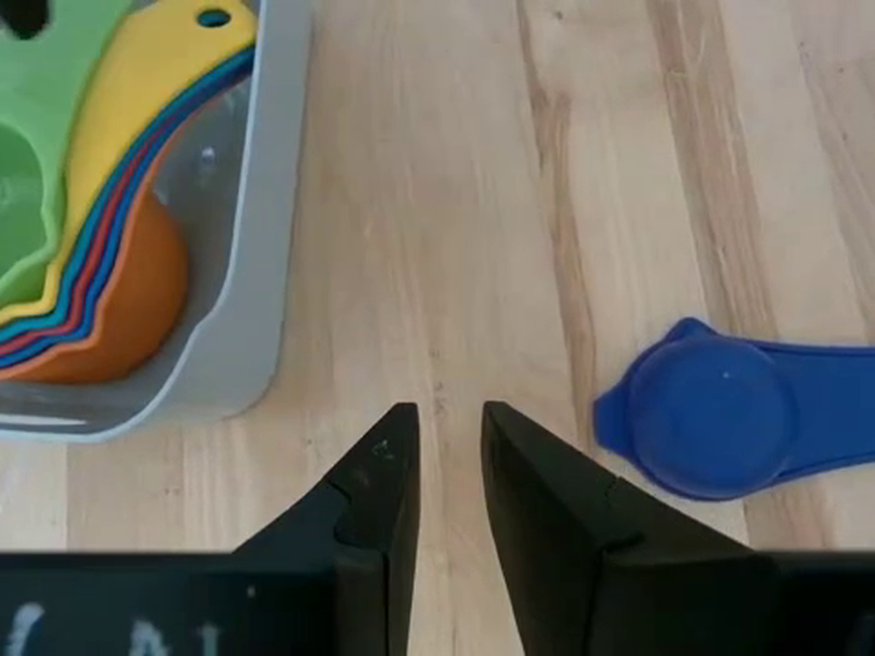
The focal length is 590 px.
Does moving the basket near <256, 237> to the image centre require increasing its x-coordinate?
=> Yes.
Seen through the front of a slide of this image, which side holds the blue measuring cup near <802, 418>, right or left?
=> Right.
